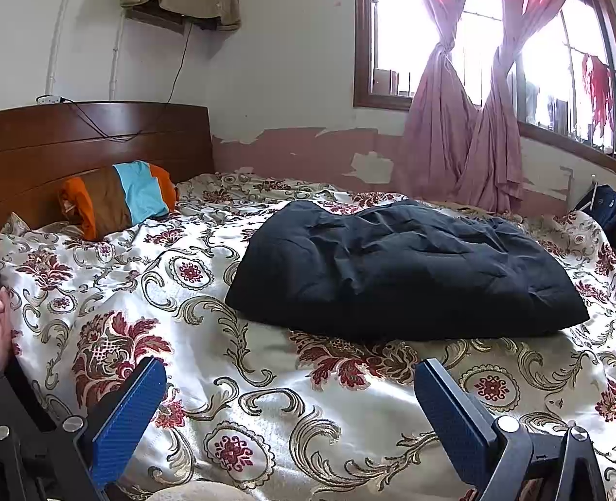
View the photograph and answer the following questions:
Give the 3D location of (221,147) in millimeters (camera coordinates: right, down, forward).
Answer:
(-512, -629, 1681)

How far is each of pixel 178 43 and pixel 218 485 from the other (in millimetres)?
1833

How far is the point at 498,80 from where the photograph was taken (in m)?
1.07

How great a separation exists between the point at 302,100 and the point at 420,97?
0.61m

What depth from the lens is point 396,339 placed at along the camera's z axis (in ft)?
1.14

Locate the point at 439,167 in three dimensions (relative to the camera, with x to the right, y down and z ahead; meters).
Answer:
(0.621, -0.401, 1.282)

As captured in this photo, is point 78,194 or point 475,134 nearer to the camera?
point 78,194

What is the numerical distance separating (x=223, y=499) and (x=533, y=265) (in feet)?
1.56

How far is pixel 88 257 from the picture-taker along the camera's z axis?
0.60m

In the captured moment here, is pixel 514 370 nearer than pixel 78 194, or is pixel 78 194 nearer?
pixel 514 370

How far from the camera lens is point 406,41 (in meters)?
1.22

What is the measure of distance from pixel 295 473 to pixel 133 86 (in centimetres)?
154.4

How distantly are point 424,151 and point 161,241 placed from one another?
3.892 ft

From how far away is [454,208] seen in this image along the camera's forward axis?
4.042 ft

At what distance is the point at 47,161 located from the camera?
70.5 centimetres

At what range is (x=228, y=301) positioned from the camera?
14.67 inches

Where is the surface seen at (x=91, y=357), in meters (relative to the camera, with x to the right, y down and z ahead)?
(-0.236, 0.113, 0.248)

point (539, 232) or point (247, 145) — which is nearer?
point (539, 232)

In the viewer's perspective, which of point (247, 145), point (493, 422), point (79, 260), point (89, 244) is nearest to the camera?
point (493, 422)

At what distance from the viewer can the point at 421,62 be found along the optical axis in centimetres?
124.0

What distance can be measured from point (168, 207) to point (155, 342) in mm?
902

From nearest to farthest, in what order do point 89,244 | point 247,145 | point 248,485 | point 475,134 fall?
point 248,485 → point 89,244 → point 475,134 → point 247,145

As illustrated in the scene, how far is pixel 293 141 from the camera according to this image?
1.54m
